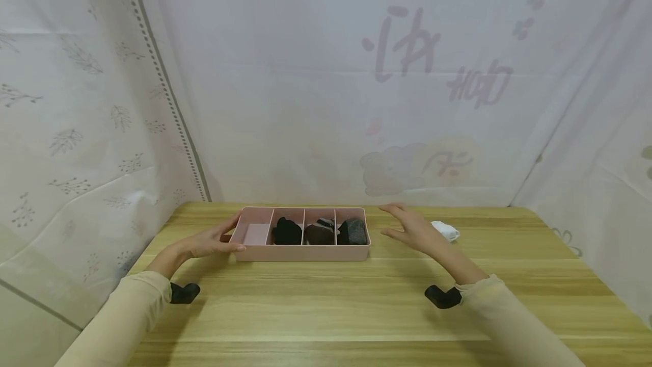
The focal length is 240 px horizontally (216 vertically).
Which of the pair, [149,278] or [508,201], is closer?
[149,278]

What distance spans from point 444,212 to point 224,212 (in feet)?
1.985

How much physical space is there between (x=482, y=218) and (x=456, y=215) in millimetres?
68

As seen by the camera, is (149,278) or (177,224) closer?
(149,278)

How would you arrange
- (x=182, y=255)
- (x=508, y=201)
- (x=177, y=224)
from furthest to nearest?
(x=508, y=201) > (x=177, y=224) > (x=182, y=255)

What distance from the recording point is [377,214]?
67.2cm

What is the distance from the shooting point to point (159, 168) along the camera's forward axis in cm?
52.1

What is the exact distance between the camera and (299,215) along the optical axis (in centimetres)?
57.4

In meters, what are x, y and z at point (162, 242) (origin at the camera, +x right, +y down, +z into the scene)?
(-0.376, 0.145, 0.523)

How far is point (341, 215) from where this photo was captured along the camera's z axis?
0.590 m

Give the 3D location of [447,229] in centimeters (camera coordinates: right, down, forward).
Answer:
(26.7, 12.1, 55.6)

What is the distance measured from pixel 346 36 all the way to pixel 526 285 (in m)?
0.639

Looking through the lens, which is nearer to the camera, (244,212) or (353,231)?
(353,231)

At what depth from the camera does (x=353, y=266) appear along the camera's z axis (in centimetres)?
51.5

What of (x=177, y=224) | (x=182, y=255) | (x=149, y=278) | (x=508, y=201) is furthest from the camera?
(x=508, y=201)

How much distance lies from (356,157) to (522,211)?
53.5cm

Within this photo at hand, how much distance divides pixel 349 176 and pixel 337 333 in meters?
0.356

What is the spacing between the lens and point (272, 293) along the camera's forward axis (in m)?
0.457

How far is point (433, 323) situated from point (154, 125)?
69.0 centimetres

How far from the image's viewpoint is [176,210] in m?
0.636

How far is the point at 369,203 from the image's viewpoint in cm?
66.4

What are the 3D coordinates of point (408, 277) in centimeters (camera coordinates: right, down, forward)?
(15.9, 22.1, 50.1)

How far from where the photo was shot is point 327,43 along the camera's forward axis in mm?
400
